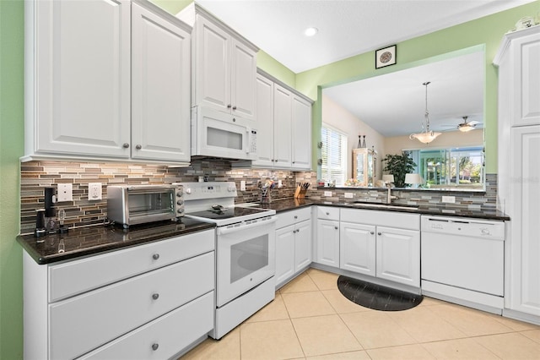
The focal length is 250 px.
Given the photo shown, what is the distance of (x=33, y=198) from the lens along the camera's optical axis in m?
1.48

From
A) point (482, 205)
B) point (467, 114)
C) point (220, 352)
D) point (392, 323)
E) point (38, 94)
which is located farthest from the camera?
point (467, 114)

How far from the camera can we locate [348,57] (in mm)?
3416

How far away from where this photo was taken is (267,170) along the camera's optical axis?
3.38 metres

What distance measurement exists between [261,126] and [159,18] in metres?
1.38

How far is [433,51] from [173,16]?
111 inches

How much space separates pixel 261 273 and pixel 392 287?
1.54m

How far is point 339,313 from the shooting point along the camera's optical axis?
220 cm

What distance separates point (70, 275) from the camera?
1107 millimetres

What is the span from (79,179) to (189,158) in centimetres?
73

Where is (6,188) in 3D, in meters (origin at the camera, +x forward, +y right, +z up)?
(1.40, -1.50, -0.05)

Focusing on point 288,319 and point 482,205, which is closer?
point 288,319

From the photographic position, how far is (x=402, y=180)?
6.98m

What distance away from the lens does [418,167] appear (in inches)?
317

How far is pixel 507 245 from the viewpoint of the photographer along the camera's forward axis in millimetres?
2104

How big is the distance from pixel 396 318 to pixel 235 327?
139cm

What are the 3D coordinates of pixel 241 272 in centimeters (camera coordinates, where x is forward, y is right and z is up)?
(203, -23, -76)

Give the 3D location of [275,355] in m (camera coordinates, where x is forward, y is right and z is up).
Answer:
(1.69, 0.04, -1.21)

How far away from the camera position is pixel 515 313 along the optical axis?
210cm

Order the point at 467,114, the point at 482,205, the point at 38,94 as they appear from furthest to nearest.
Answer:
the point at 467,114, the point at 482,205, the point at 38,94

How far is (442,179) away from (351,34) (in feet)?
20.7

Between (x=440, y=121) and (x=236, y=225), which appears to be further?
(x=440, y=121)

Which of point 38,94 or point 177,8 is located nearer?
point 38,94
